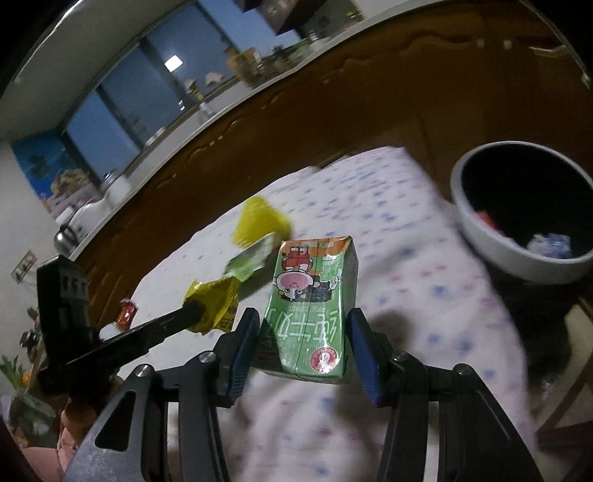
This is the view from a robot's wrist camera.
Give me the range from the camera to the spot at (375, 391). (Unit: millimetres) 66 mm
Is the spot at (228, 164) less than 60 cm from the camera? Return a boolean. False
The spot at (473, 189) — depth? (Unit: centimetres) 21.4 cm
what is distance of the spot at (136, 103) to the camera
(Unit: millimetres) 1427 mm
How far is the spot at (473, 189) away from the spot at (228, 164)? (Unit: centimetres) 152.9 cm
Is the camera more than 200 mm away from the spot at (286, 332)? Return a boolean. False
